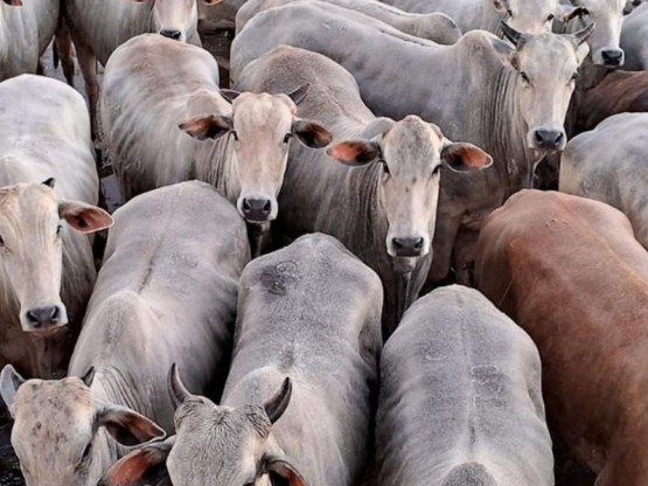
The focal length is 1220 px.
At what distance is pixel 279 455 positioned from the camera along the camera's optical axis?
4061mm

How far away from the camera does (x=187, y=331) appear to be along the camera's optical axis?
18.4 ft

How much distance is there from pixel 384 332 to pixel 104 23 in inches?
161

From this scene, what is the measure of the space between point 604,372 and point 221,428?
7.07 feet

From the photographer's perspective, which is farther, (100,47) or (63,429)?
(100,47)

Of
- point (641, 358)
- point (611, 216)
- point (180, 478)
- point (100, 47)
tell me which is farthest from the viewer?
point (100, 47)

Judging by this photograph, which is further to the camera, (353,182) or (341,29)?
(341,29)

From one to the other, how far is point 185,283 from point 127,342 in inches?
27.8

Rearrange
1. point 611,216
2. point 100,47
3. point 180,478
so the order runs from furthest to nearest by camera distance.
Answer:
1. point 100,47
2. point 611,216
3. point 180,478

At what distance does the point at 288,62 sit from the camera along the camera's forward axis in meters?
7.69

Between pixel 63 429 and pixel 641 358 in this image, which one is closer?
pixel 63 429

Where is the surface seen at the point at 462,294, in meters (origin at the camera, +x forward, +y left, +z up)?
(5.62, -0.64, -0.24)

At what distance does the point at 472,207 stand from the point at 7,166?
2749 mm

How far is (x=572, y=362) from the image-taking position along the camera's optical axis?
5593 mm

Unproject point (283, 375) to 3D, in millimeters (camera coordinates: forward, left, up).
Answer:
(4957, 167, -541)

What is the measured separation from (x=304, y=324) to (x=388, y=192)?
122 centimetres

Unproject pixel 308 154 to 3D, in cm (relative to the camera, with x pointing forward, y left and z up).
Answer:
(721, 9, 52)

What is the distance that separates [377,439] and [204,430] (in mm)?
1431

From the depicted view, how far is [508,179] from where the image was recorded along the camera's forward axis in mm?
7480

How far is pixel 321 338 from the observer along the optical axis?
5.33m

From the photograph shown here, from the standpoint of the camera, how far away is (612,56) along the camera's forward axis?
8253 mm

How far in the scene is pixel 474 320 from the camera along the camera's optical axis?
538cm

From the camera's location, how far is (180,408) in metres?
4.12
